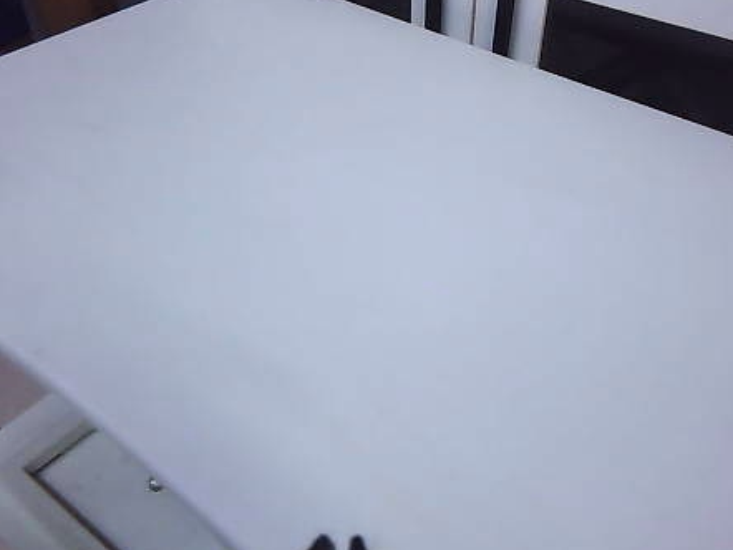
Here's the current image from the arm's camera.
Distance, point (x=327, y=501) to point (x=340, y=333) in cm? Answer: Approximately 9.8cm.
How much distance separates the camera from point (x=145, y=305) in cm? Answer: Point (x=145, y=305) sits about 41.9cm away.
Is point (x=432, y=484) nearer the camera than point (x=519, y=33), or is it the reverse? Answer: That would be point (x=432, y=484).
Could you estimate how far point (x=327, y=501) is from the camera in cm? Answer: It's roughly 32.9cm from the lens.
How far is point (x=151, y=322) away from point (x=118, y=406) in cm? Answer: The distance is about 5.5cm.
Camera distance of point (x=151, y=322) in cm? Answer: The camera is 40.9cm from point (x=151, y=322).
